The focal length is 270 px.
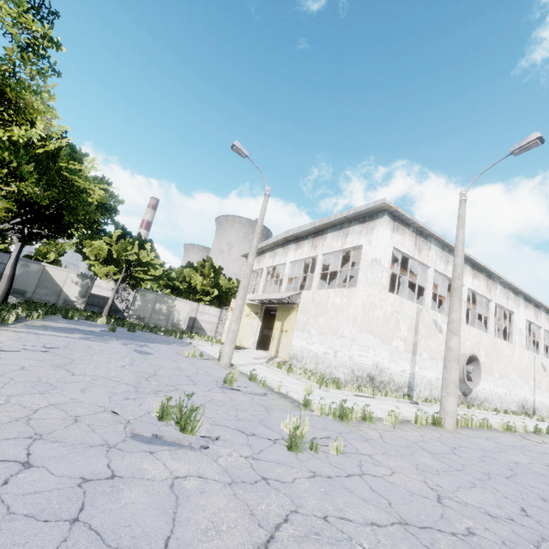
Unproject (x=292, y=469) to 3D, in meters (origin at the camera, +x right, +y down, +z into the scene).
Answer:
(0.24, 2.59, 3.64)

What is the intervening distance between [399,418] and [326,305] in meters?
9.20

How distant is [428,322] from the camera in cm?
1650

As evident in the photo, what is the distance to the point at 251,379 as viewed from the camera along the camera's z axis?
9.69m

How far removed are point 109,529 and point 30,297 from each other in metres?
27.2

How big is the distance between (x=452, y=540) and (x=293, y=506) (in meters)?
1.69

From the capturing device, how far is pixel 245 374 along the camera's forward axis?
11.1 meters

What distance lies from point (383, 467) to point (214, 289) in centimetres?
3072

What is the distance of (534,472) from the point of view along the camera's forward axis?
6258 mm

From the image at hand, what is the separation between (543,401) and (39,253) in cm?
5390

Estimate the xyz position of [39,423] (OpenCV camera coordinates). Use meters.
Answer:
(-2.86, 1.81, 3.35)

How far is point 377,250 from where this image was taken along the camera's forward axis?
14961 millimetres

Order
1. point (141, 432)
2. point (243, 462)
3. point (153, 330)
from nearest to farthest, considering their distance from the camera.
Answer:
1. point (141, 432)
2. point (243, 462)
3. point (153, 330)

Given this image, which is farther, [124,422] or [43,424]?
[124,422]

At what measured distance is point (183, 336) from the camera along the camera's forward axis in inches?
926

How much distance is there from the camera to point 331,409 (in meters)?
6.98

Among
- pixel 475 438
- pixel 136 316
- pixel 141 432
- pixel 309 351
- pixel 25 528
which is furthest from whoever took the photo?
pixel 136 316

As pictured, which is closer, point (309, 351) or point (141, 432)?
point (141, 432)

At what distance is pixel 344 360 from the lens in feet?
48.0

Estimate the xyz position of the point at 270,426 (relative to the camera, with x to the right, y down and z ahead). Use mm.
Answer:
(-71, 2806, 5059)

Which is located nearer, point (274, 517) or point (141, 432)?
point (274, 517)

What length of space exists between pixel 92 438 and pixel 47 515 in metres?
1.35

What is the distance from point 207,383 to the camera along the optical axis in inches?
304
